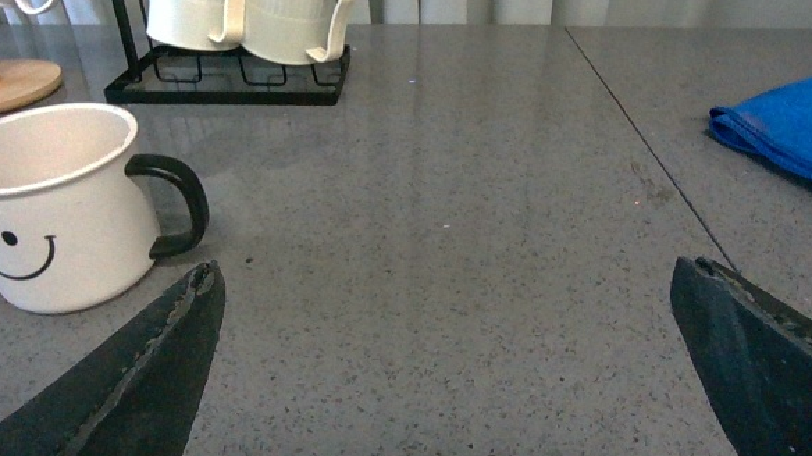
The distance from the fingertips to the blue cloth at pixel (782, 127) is 426 mm.
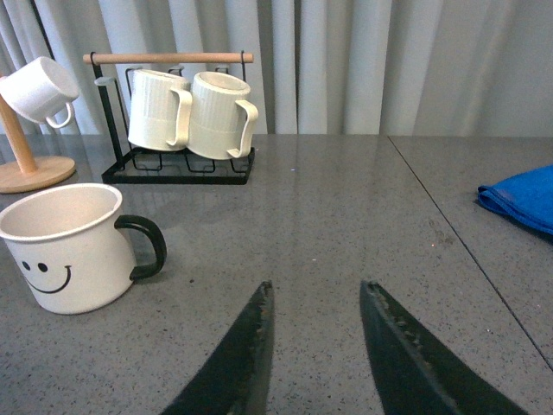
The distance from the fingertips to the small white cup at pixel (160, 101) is 388 mm.
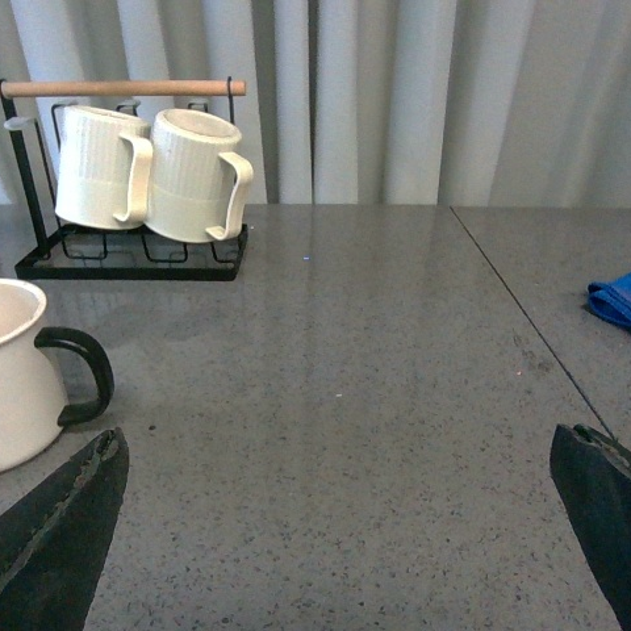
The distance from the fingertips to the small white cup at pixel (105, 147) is 387 mm.
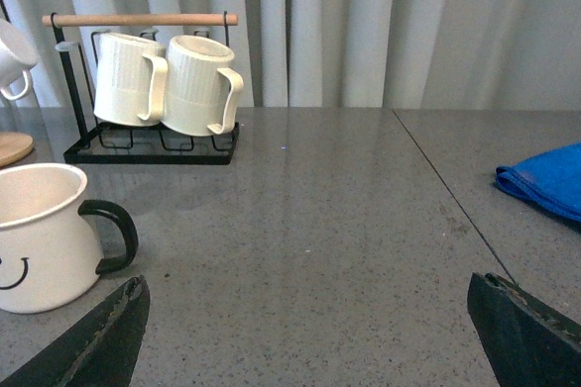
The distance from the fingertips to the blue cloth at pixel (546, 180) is 423 mm.
